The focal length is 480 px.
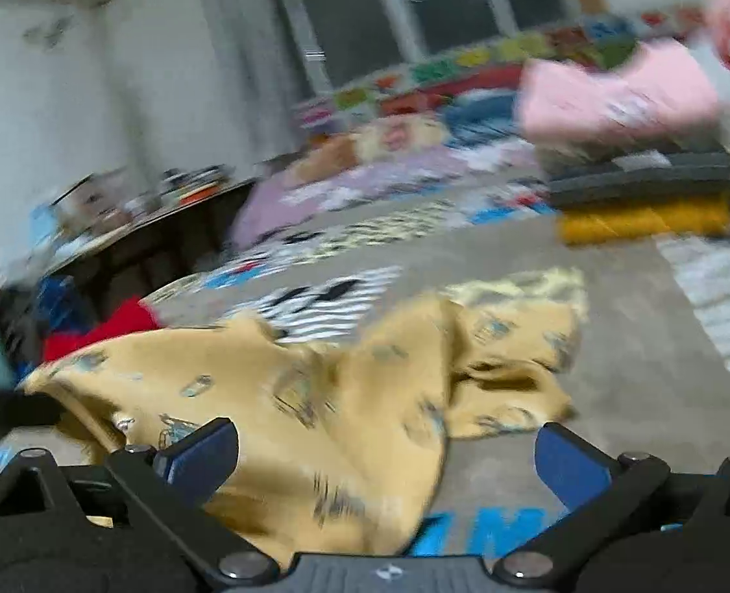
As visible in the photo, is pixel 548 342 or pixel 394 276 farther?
pixel 394 276

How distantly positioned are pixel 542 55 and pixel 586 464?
1.731 metres

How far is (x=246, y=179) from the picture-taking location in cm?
204.5

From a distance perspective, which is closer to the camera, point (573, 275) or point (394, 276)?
point (573, 275)

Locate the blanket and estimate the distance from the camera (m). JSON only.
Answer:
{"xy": [619, 340], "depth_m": 0.281}

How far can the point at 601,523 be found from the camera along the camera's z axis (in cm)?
6.1

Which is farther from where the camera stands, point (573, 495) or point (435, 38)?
point (435, 38)

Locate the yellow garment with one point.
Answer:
[328,391]

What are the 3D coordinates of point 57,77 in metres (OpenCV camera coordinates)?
(-1.444, -1.028, 1.762)

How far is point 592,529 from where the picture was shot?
6.1 centimetres

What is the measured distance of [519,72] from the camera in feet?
4.870

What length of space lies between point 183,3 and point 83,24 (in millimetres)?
614

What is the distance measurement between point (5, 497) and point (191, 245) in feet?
7.912

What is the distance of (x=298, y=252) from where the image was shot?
991mm

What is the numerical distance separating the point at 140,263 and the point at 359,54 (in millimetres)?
1367

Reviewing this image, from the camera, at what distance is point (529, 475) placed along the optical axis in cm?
20.6

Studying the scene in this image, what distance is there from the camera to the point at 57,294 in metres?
1.297

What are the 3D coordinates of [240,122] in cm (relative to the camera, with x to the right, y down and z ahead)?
(-51.0, -70.6, 184.4)

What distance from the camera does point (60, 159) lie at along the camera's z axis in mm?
1766
